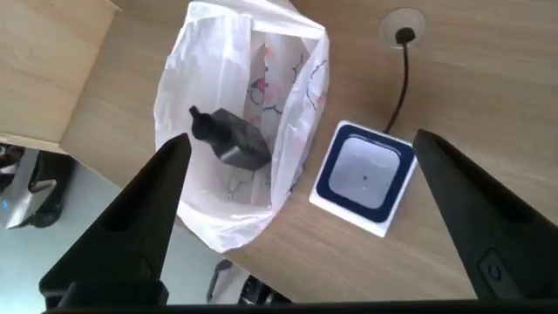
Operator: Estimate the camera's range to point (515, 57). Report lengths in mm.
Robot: 332 mm
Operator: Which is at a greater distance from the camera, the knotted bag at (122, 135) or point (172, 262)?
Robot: I can't see the knotted bag here.
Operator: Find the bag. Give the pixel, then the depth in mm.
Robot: (205, 201), 366 mm
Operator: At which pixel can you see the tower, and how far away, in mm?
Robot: I'd need a view that shows the tower, and this one doesn't.
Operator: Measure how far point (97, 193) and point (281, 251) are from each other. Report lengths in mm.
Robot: 1612 mm
